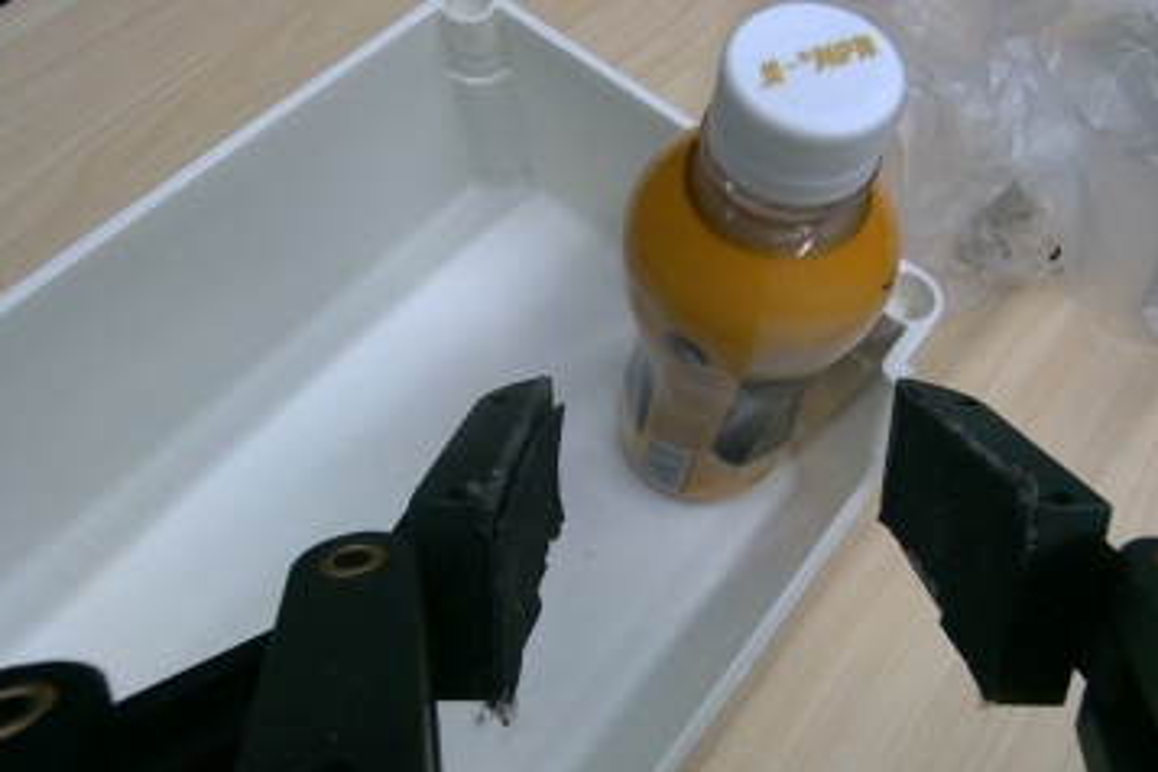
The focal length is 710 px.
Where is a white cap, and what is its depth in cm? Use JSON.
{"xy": [812, 76], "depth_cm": 10.9}
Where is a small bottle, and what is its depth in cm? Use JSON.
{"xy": [760, 231], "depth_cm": 12.5}
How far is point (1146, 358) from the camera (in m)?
0.29
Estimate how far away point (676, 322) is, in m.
0.14
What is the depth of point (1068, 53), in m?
0.25
